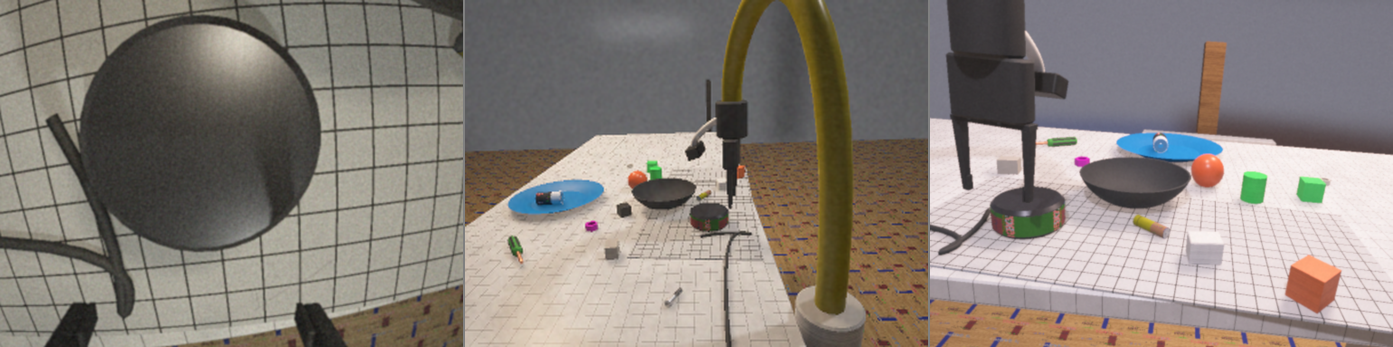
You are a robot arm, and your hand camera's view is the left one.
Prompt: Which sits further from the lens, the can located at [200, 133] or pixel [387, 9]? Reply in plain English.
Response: My answer is pixel [387, 9].

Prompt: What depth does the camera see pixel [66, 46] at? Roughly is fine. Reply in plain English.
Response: Approximately 14 cm.

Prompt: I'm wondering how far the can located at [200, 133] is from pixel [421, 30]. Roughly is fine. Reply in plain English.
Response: approx 12 cm

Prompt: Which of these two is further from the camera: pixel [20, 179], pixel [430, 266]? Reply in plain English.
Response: I'd go with pixel [430, 266].

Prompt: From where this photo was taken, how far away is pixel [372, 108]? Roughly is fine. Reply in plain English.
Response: Looks like 16 cm.

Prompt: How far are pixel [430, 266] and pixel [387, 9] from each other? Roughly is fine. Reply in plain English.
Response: Around 14 cm, point to point.

